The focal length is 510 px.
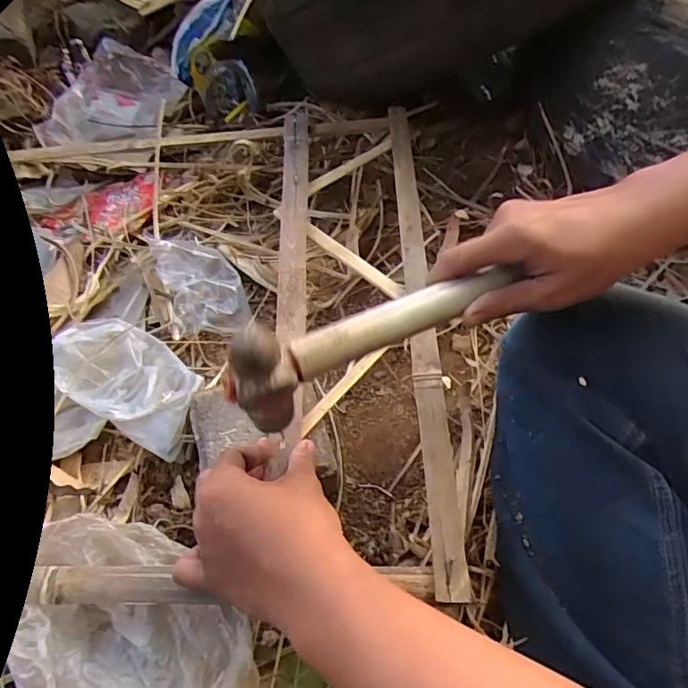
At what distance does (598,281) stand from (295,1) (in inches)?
18.80

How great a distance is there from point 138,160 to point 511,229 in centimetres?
51.8

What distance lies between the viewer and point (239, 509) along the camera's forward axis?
0.930 ft

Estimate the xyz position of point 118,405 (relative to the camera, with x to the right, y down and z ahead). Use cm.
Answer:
(-19.0, 5.2, 43.3)

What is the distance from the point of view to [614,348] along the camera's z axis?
33.7 centimetres

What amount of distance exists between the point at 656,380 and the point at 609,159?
1.059ft

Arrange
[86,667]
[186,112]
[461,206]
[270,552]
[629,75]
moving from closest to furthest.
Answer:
[270,552] < [86,667] < [629,75] < [461,206] < [186,112]

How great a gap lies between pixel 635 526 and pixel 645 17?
45.5cm

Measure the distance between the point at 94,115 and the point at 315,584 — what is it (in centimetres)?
74.8

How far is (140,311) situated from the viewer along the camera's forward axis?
0.539 m

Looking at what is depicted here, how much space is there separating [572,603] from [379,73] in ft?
1.940

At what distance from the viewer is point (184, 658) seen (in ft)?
1.091

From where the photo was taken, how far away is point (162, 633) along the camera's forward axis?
13.36 inches

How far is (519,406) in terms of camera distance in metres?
0.370

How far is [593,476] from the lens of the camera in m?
0.318

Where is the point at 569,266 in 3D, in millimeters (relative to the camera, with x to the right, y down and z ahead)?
(132, -45, 301)

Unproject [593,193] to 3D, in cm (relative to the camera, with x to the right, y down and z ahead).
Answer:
(15.9, -9.5, 32.6)

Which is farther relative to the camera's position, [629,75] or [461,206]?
[461,206]

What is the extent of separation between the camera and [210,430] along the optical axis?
39.4 centimetres

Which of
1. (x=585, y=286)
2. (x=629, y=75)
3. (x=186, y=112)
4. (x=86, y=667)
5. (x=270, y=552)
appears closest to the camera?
(x=270, y=552)

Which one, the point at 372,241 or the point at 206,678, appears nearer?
the point at 206,678

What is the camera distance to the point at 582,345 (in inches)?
13.53

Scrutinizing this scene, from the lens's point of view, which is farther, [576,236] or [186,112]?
[186,112]
